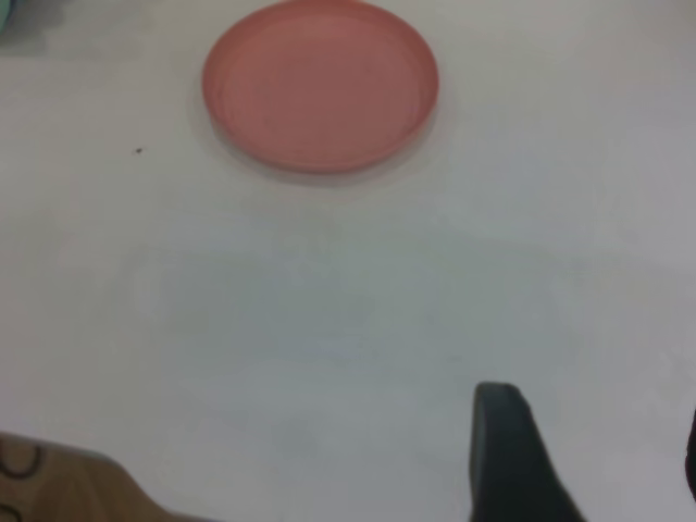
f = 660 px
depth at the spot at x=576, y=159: 539 mm
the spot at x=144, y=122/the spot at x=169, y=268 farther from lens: The spot at x=144, y=122
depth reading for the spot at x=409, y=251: 496 mm
